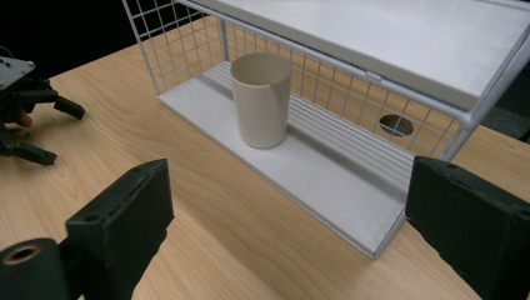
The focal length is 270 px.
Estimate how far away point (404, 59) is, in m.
0.158
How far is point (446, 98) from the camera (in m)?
0.153
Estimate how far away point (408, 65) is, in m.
0.154
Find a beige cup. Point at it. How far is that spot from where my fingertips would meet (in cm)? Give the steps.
Where the fingertips would meet: pixel (285, 170), depth ≈ 11.2 cm
Beige cup: pixel (261, 98), depth ≈ 28.9 cm
Forward = object depth − fingertip depth = 28.9 − 11.2 = 17.7 cm
Right of the fingertips ≈ -1.1 cm
Down from the fingertips ≈ -6.4 cm
Total distance = √(forward² + right² + down²) = √(17.7² + (-1.1)² + (-6.4)²) = 18.9 cm
